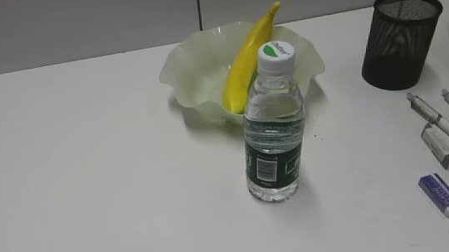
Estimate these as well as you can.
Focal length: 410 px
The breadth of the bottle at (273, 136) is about 2.2 inches.
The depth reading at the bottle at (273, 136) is 15.0 inches.
